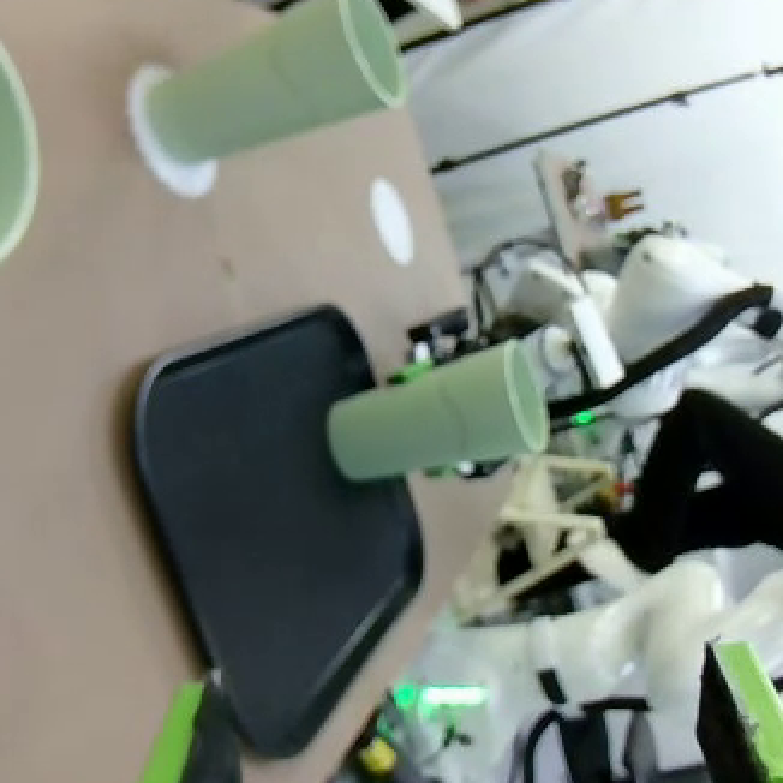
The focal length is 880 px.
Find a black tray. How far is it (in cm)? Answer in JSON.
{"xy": [294, 563], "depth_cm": 60.4}
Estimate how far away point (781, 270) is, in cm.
273.3
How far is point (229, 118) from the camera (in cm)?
54.8
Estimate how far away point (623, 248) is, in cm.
241.9
